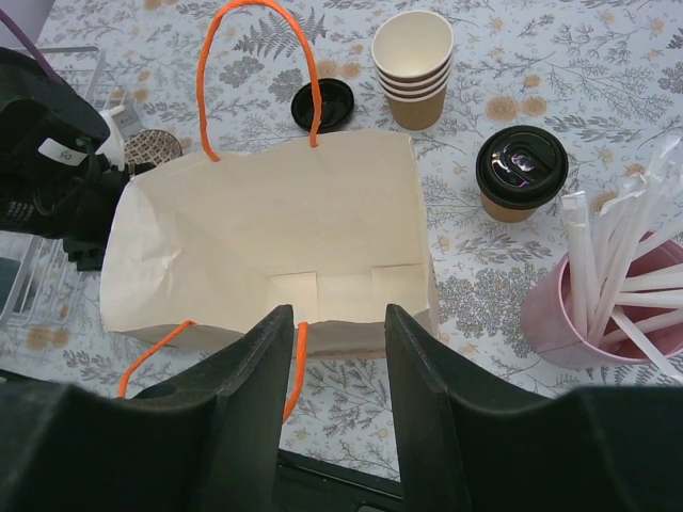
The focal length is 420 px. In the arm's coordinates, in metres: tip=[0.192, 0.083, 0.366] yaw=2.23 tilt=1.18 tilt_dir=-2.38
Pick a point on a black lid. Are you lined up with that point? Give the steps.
Black lid: at (523, 164)
Spot straight below the gripper: (411, 365)
Offset right in the picture ≈ 0.125 m
Offset up in the picture ≈ 0.187 m
Picture right, in the arm's axes = (cos(yaw), sin(yaw)) = (cos(2.23), sin(2.23)) = (-0.612, 0.790)
Picture up, in the arm's axes = (-sin(yaw), cos(yaw)) = (-0.790, -0.612)
Move = offset right · picture right + offset up · picture up = 0.125 · (-0.612, 0.790) + 0.187 · (-0.790, -0.612) = (-0.224, -0.016) m
Goal = tip + move = (0.192, 0.083) + (-0.224, -0.016) = (-0.032, 0.067) m
Length of the move = √((-0.224)² + (-0.016)²) = 0.225 m
Lined up (within 0.02 m)? 0.225 ≥ 0.02, so no
